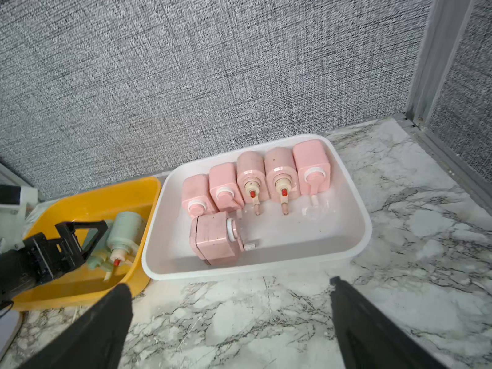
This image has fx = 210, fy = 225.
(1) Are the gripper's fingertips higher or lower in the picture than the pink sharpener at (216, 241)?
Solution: The gripper's fingertips are lower in the picture.
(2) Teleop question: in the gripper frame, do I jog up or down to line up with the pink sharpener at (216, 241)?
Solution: In the end effector's frame, pointing straight at the pink sharpener at (216, 241) requires the gripper to move down.
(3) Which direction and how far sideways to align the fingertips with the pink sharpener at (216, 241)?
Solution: Roughly 2 cm left for the pink sharpener at (216, 241).
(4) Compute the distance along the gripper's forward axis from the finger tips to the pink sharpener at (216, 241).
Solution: 18 cm.
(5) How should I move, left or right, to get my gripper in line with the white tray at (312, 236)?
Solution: My answer: right.
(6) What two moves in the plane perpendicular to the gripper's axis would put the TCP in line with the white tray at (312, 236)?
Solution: The in-plane displacement from the gripper axis to the white tray at (312, 236) amounts to 14 cm right and 15 cm down.
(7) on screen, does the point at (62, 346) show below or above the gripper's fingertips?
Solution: The point at (62, 346) appears below the gripper's fingertips in the photo.
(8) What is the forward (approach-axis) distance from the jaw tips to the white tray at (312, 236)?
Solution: Approx. 22 cm.
